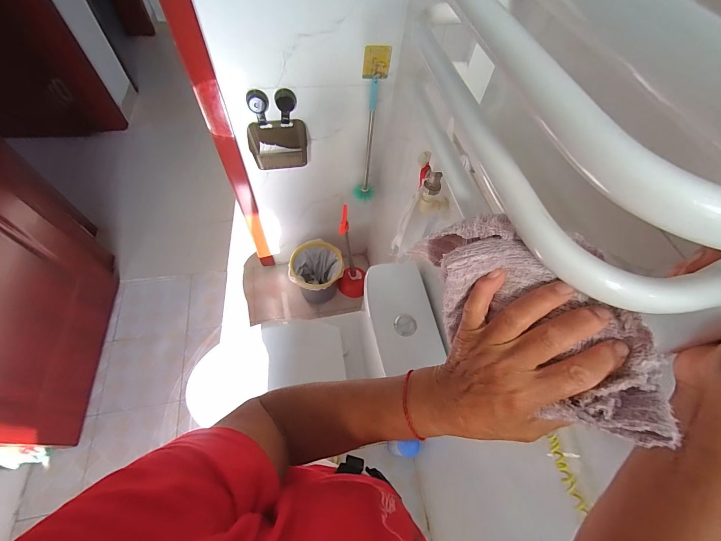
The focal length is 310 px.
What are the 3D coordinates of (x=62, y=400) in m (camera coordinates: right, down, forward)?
(-1.124, 0.490, 1.175)

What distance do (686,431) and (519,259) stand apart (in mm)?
155

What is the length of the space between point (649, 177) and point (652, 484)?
0.741 feet

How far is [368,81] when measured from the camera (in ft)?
3.020

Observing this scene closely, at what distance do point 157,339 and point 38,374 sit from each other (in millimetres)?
399

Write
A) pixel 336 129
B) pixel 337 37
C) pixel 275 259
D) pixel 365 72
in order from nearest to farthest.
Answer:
pixel 337 37 → pixel 365 72 → pixel 336 129 → pixel 275 259

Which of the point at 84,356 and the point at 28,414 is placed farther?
the point at 84,356

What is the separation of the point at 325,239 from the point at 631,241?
1.272 meters

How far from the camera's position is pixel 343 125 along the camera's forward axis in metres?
1.043

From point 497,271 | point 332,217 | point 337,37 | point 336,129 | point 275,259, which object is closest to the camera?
point 497,271

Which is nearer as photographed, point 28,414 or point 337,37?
point 337,37

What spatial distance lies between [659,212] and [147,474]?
0.293 meters

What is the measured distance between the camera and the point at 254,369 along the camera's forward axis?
1065 millimetres

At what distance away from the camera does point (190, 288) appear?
5.154ft

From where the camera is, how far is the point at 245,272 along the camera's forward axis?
1633 millimetres

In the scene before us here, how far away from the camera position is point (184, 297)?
154.3cm

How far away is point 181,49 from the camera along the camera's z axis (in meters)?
0.758

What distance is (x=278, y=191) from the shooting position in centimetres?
124.0

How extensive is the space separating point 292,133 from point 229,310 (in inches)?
36.18

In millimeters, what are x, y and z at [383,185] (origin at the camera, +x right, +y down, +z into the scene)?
(97, -357, 1302)

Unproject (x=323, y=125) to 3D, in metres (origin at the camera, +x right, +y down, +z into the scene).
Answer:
(-0.123, -0.475, 1.022)

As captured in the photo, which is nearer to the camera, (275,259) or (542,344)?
(542,344)

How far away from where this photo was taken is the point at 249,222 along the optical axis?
140.0 centimetres
